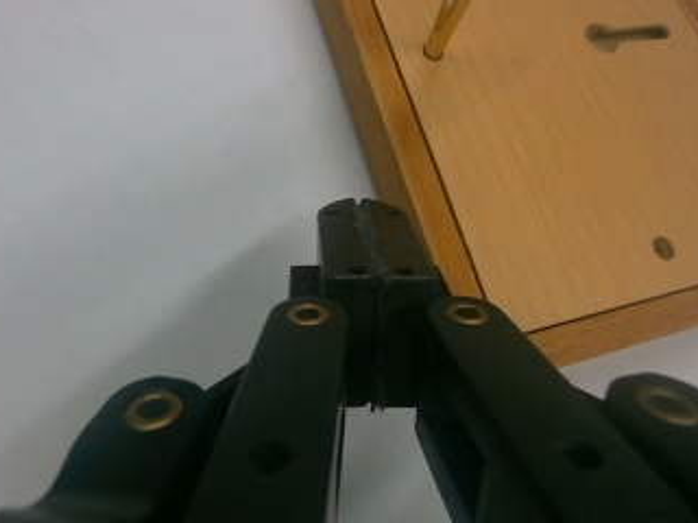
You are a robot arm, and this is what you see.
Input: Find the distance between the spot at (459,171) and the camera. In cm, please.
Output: 13.9
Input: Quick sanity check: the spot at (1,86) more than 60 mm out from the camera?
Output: yes
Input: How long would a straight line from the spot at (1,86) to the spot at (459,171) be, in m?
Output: 0.134
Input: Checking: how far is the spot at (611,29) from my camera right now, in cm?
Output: 18.3
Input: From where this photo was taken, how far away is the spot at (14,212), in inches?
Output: 4.7
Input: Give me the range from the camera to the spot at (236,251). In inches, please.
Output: 5.0
